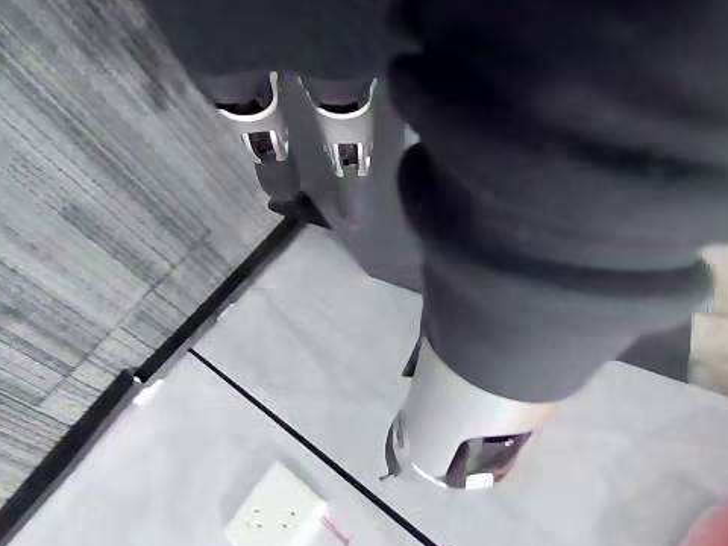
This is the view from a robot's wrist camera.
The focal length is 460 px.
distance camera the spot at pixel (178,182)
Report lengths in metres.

~0.685 metres

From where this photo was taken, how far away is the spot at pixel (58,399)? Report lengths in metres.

~0.657 metres

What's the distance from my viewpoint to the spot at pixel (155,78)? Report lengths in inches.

~24.7 inches

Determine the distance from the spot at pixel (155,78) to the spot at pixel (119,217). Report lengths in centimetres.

~18.6 centimetres

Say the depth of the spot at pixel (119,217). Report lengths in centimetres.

~64.5 centimetres

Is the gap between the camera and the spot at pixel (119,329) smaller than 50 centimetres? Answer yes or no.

No

